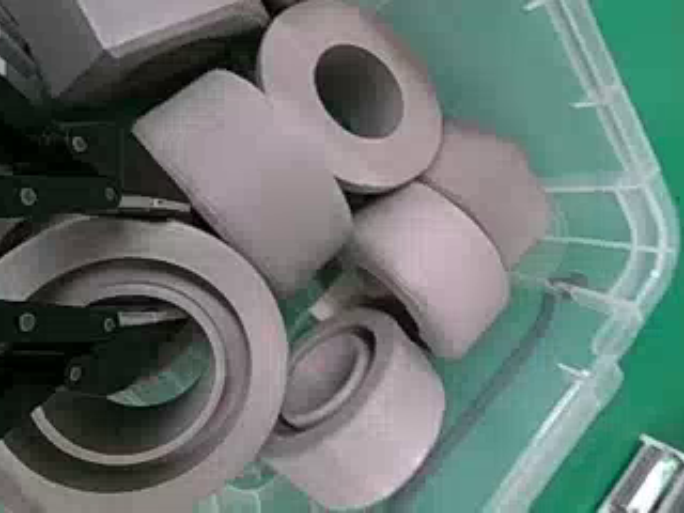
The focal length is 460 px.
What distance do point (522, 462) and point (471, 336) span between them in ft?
0.208

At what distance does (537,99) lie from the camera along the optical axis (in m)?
0.213

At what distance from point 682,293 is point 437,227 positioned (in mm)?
391

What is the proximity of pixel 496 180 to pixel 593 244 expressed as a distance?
7.1 centimetres

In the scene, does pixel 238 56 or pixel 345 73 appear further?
pixel 345 73

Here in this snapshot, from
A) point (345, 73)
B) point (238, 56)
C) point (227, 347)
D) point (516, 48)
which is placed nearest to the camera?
point (227, 347)

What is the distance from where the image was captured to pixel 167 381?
268mm

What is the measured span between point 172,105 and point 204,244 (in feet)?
0.214

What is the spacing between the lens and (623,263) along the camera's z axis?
0.230 metres

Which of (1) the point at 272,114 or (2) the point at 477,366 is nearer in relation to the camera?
(1) the point at 272,114

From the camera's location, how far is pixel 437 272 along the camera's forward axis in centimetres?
21.7

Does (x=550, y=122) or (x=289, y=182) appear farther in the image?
(x=550, y=122)

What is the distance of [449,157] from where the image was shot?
24.0 centimetres

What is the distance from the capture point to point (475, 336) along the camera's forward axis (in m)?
0.237

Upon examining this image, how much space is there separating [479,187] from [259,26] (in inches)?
5.05

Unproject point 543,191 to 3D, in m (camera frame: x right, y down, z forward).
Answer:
(0.113, -0.036, 0.250)

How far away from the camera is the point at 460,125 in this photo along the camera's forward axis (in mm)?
255

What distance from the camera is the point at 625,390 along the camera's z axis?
43.9 cm

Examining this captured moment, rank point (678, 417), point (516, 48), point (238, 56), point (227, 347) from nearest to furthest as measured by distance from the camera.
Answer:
point (227, 347) < point (516, 48) < point (238, 56) < point (678, 417)

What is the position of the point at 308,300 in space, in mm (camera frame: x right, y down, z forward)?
(-21, 28, 299)

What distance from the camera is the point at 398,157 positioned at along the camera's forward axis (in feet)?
0.752

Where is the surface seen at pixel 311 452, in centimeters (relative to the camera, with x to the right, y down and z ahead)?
(-1.4, 8.9, 21.0)

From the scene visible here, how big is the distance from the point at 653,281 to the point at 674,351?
0.326 meters
